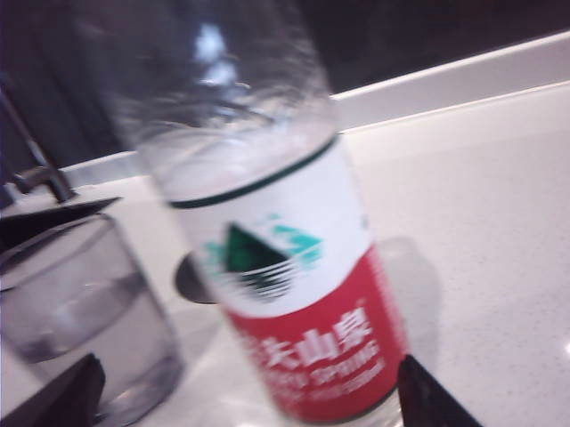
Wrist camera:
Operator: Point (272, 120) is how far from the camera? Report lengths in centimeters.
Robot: approx. 10.7 centimeters
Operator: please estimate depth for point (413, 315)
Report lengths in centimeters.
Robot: approx. 23.0 centimeters
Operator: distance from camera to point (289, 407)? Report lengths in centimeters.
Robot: approx. 14.7 centimeters
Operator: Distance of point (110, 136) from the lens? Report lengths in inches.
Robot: approx. 32.7 inches
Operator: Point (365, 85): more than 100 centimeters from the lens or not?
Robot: no
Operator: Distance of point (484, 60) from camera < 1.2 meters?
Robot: yes
